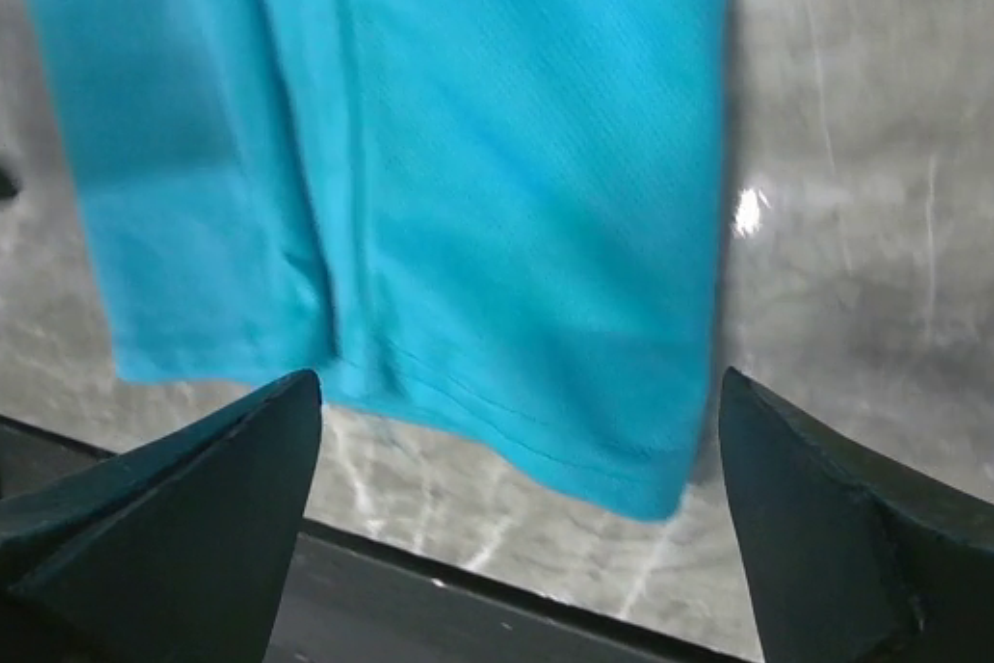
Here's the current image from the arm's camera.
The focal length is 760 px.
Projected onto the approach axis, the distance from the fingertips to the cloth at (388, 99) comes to 7.7 cm.
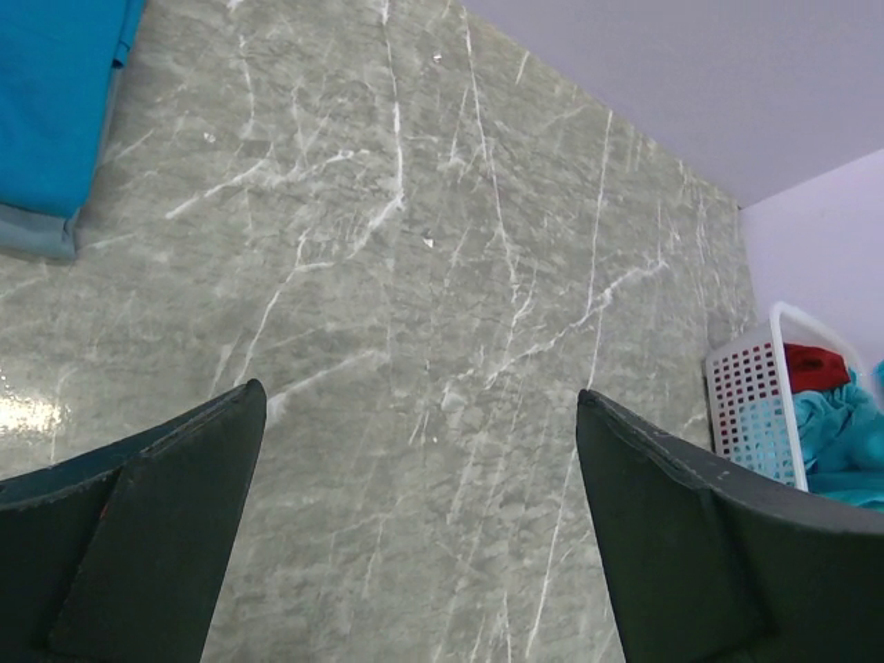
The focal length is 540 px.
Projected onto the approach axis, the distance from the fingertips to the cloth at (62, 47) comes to 17.7 cm.
